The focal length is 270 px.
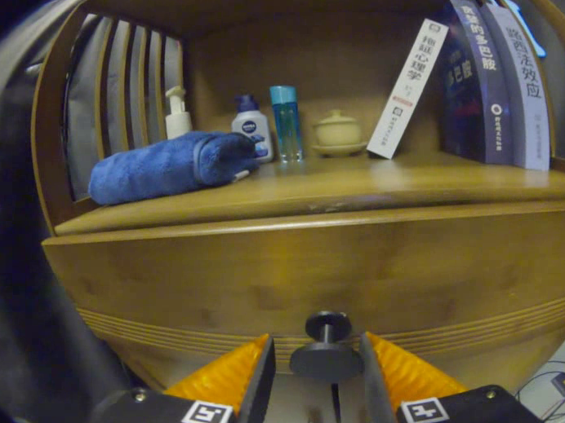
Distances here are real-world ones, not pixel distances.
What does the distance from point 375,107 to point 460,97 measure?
18.3 cm

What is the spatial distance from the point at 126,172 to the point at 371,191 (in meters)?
0.22

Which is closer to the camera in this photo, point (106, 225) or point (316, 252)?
point (316, 252)

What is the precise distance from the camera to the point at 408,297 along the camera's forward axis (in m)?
0.13

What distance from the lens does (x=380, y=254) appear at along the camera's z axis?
0.13 meters

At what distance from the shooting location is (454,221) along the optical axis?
11.4cm

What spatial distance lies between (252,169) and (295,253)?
216 millimetres

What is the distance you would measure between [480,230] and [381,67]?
434 millimetres

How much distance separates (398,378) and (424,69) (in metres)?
0.35

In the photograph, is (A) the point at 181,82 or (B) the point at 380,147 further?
(A) the point at 181,82

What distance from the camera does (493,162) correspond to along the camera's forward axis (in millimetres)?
216

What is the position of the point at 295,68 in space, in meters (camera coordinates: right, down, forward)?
(0.014, -0.308, 0.430)

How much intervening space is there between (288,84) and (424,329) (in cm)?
47.9

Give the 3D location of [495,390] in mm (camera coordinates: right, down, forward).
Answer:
(69, 68, 46)

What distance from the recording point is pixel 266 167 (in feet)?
1.17

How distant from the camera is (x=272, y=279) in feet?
0.46

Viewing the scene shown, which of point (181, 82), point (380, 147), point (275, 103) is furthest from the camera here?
point (181, 82)

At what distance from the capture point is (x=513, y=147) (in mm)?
195

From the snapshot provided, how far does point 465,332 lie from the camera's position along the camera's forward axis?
0.13m

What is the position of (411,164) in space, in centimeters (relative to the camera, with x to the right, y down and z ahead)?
(12.4, -5.7, 23.9)

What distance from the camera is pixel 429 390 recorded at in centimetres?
6.6

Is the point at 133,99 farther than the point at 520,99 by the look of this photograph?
Yes

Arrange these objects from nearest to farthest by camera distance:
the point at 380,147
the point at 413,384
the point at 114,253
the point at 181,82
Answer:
the point at 413,384
the point at 114,253
the point at 380,147
the point at 181,82
